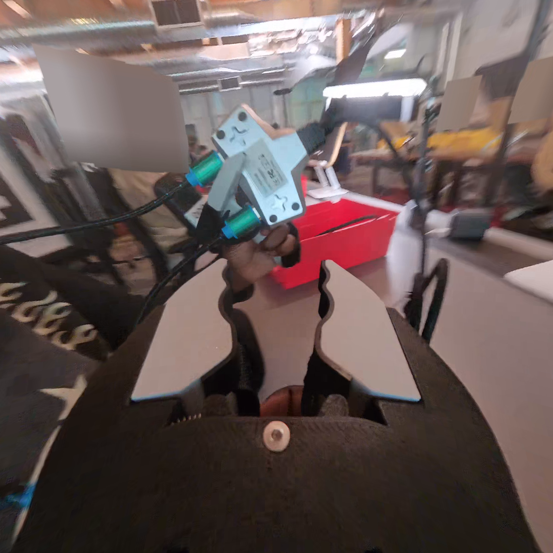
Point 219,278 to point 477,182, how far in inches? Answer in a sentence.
The segment joining point 219,278 and point 477,182 has a length of 128.6 inches.

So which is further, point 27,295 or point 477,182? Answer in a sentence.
Of point 27,295 and point 477,182, the more distant from the viewpoint is point 477,182.

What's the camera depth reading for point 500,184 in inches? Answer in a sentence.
The z-distance from the camera to point 500,184 is 50.0 inches.

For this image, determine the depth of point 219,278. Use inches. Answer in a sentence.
Point 219,278 has a depth from the camera of 4.2 inches.

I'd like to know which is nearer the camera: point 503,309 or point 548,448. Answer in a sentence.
Of point 503,309 and point 548,448, the camera is closer to point 548,448.

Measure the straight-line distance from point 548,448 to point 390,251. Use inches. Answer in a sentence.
The vector from point 548,448 to point 390,251 has a length of 16.4 inches.

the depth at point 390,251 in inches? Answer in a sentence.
In this image, the depth of point 390,251 is roughly 22.2 inches.

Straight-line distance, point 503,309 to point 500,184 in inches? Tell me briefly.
Straight-line distance, point 503,309 to point 500,184: 54.5 inches.

